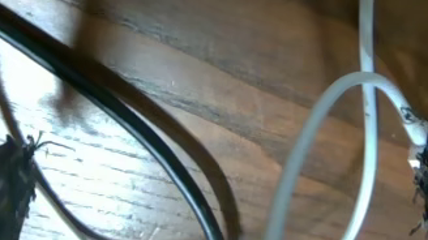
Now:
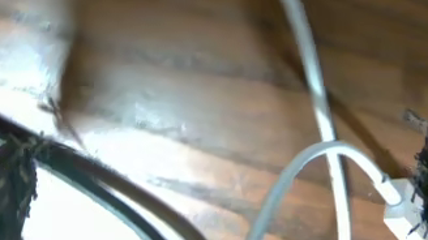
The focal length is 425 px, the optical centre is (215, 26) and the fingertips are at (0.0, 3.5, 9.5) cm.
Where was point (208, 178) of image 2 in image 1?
[229, 102]
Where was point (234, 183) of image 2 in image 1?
[256, 111]
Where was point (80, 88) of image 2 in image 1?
out of view
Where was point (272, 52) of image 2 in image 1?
out of view
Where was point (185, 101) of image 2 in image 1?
[216, 17]
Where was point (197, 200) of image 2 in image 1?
[215, 125]
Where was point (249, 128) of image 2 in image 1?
[280, 54]
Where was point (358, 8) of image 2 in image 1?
out of view
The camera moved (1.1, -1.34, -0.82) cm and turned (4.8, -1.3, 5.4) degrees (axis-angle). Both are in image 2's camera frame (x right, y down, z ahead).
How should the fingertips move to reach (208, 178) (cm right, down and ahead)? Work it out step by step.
Match in image 1: (229, 102)
Lens distortion: small
Corrected for the turn = (229, 102) rotated by (-4.8, 1.3, -5.4) degrees = (248, 137)
Shift in y = 137 - 178 = -41 px
Pixels from centre = 137 - 26 = 111 px
Depth = (focal length * move down - pixels from centre * move ahead) / shift = (425 * (-1.34) - 111 * (-0.82)) / (-41) = (-569.5 - (-91.02)) / (-41) = -478.48 / (-41) = 11.7 cm
Right of the camera = (x - centre x) * depth / focal length = (208 - 215) * 11.7 / 425 = -0.2 cm
Down from the camera = (y - centre y) * depth / focal length = (178 - 26) * 11.7 / 425 = 4.2 cm
From the fingertips = (right, down, depth) - fingertips = (-0.2, 4.2, 11.7) - (0.0, 3.5, 9.5) = (-0.2, 0.7, 2.2) cm
Between the fingers? no
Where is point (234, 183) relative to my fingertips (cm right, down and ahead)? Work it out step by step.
Match in image 1: (256, 111)
Lens distortion: small
Corrected for the turn = (256, 111) rotated by (-4.8, 1.3, -5.4) degrees = (276, 144)
Shift in x = 276 - 234 = 42 px
Pixels from centre = 276 - 215 = 61 px
Depth = (focal length * move right - pixels from centre * move ahead) / shift = (425 * 1.1 - 61 * (-0.82)) / 42 = (467.5 - (-50.02)) / 42 = 517.52 / 42 = 12.3 cm
Right of the camera = (x - centre x) * depth / focal length = (234 - 215) * 12.3 / 425 = 0.5 cm
Down from the camera = (y - centre y) * depth / focal length = (183 - 26) * 12.3 / 425 = 4.5 cm
From the fingertips = (right, down, depth) - fingertips = (0.5, 4.5, 12.3) - (0.0, 3.5, 9.5) = (0.5, 1.0, 2.8) cm
Between the fingers? no
